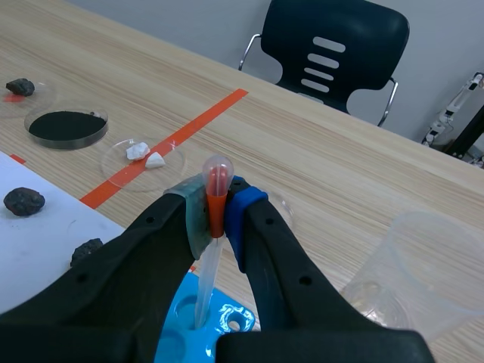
If this were one lens of a stereo pair, which would show the larger disparity between left and right images: the dark rock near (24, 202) or the dropper?
The dropper.
Shove the dark rock toward the dropper: does it go left or right in this picture?
Right.
If a laser pointer held at the dark rock put its dot on the dropper, in which direction across the image was it shining, left or right?
Right.
